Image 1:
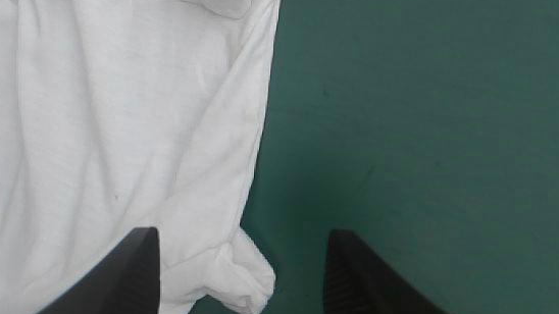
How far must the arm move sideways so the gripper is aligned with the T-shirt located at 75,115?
Left 10 centimetres
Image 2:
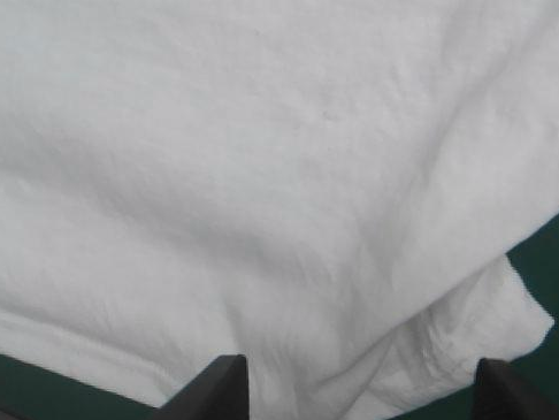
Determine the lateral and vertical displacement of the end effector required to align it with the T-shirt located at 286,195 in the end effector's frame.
Left 2 centimetres, up 3 centimetres
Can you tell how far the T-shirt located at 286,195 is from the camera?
Around 18 centimetres
